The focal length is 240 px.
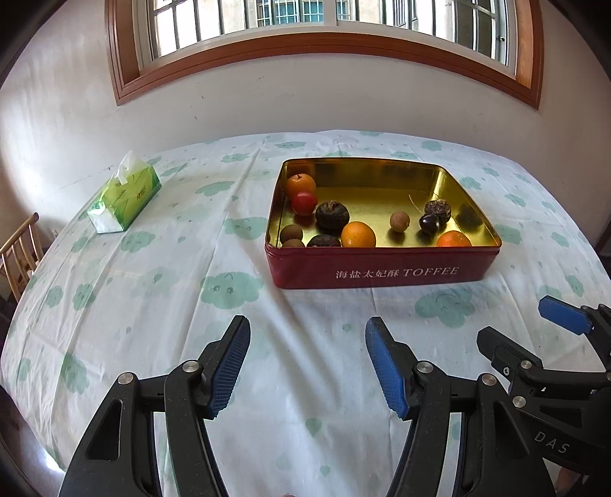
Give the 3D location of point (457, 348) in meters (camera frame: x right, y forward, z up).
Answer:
(0.130, 0.163, -0.078)

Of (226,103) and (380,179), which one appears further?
(226,103)

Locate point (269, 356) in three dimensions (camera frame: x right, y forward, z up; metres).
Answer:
(-0.030, 0.172, -0.077)

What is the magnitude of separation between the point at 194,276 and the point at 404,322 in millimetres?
212

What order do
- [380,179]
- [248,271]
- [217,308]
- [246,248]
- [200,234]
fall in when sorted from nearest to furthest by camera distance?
[217,308] < [248,271] < [246,248] < [200,234] < [380,179]

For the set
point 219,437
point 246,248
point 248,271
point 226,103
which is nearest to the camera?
point 219,437

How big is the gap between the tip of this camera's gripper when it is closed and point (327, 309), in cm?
7.2

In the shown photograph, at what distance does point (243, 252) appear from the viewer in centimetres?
25.1

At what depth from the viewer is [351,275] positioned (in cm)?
20.0

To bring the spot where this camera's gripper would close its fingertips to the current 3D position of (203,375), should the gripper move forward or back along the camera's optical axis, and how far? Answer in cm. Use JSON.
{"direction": "back", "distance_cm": 6.1}

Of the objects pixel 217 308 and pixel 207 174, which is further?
pixel 207 174

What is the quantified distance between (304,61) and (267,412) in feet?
2.40

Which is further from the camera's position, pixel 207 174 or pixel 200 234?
pixel 207 174

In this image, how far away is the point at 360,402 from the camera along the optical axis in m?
0.14

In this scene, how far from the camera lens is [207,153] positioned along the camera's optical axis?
47.7 cm

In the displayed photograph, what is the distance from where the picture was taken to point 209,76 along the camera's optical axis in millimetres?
499

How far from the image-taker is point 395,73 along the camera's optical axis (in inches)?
18.75

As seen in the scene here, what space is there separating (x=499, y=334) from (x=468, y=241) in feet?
0.46

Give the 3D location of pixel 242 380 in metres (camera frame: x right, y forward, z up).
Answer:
(-0.050, 0.158, -0.093)

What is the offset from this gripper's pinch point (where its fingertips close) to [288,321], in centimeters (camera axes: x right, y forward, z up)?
(-1.6, 6.3, -1.8)

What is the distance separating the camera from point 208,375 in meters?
0.07

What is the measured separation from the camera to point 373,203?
30.4 centimetres

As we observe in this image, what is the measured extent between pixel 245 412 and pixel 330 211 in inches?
8.39

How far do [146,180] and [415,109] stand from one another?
0.71m

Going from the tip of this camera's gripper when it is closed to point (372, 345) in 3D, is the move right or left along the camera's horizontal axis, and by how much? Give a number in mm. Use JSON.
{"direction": "right", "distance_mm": 31}

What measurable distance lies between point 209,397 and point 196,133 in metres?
0.81

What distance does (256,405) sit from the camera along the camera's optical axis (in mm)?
145
